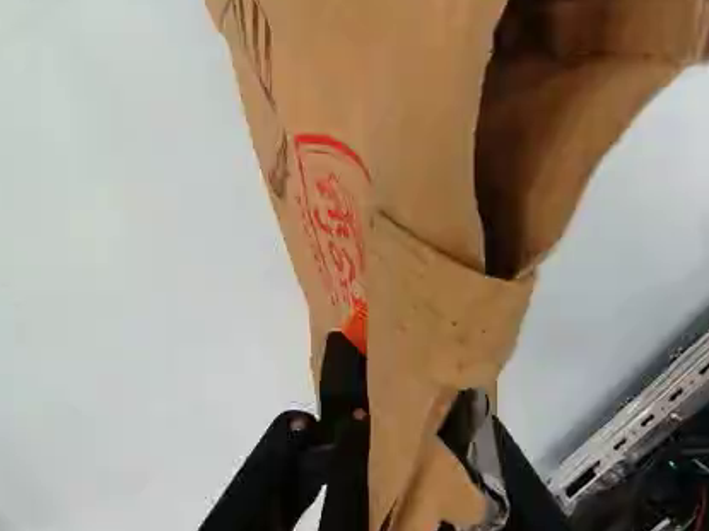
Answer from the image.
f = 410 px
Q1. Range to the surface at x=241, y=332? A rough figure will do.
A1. Maybe 65 cm.

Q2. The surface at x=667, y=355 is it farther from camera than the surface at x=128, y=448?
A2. Nope.

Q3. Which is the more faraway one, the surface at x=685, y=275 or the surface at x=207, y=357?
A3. the surface at x=207, y=357

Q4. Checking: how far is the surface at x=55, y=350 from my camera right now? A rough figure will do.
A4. It's 73 cm away.

